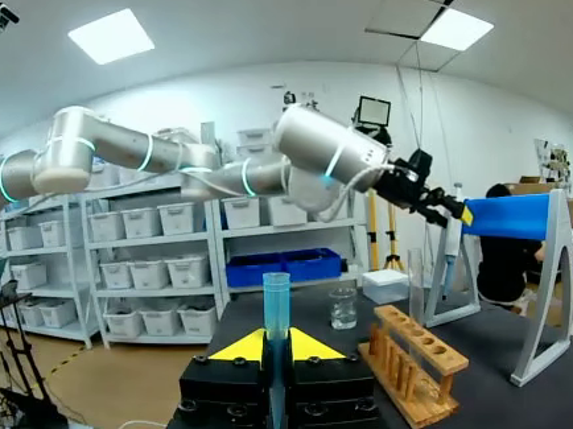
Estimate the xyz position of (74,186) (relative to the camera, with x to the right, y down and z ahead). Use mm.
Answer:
(-451, -67, 468)

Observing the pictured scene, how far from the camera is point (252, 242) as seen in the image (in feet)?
8.471

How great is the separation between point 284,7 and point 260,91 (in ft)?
3.208

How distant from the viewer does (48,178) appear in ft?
1.337

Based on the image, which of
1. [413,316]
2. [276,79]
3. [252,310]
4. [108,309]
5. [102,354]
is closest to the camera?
[413,316]

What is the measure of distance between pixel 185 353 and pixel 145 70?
2695 millimetres

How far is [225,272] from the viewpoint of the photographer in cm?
200.4

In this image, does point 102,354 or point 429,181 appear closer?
point 102,354

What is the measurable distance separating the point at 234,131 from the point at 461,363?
261.9cm

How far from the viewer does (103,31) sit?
1.454 metres

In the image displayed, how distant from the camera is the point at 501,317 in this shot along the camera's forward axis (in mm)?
454

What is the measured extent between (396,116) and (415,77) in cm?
64.4

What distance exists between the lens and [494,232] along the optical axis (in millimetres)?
379

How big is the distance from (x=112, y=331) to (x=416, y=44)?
3.921 meters

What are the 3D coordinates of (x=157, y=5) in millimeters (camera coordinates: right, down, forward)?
(-913, -1542, 1442)

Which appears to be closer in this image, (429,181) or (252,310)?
(252,310)

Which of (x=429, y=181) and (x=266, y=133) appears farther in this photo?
(x=429, y=181)

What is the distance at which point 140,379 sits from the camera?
58.82 inches

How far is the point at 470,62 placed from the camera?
92.41 inches

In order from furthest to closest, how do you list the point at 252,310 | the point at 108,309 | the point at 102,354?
the point at 108,309 > the point at 102,354 > the point at 252,310

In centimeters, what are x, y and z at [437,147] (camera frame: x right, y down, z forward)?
(166.2, -75.9, 268.8)

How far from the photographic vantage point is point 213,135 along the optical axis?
2.034 metres

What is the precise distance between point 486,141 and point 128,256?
14.021ft
